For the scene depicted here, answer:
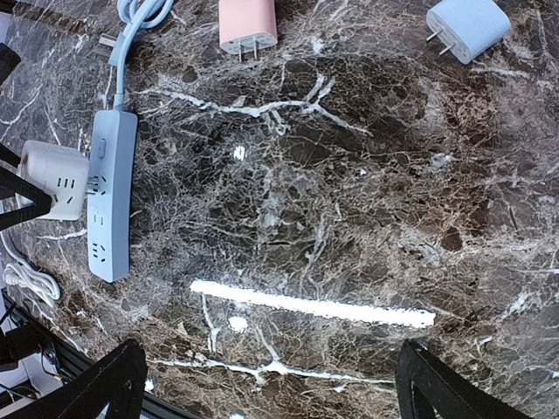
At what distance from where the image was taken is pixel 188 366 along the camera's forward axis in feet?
0.925

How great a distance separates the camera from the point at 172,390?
0.300m

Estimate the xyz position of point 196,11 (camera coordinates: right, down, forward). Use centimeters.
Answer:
(-6.9, -18.4, 23.1)

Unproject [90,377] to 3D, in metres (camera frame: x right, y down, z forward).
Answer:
(-0.050, 0.046, 0.063)

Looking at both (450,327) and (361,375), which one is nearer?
(450,327)

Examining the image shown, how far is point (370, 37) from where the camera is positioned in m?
0.182

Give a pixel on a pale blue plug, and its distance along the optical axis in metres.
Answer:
(467, 26), 0.134 metres

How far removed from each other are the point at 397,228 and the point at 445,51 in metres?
0.130

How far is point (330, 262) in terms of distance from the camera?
0.213 m

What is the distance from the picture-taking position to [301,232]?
8.62 inches

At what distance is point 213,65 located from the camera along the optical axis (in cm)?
23.0

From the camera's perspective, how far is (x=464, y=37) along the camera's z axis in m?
0.136

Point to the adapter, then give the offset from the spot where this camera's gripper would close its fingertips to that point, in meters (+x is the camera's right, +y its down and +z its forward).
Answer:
[57,179], offset (-0.174, -0.077, 0.106)

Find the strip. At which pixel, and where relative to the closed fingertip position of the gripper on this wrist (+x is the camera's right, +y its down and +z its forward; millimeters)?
(112, 196), offset (-152, -65, 165)

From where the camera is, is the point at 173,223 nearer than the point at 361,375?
No

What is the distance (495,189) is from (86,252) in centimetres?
42.5

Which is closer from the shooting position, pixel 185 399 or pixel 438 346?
pixel 438 346

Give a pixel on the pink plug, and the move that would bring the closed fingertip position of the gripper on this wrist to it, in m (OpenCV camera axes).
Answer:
(246, 21), offset (-0.018, -0.189, 0.094)

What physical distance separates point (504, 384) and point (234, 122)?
0.315m

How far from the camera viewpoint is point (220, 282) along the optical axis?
0.824 ft

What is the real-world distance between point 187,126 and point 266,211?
0.103m
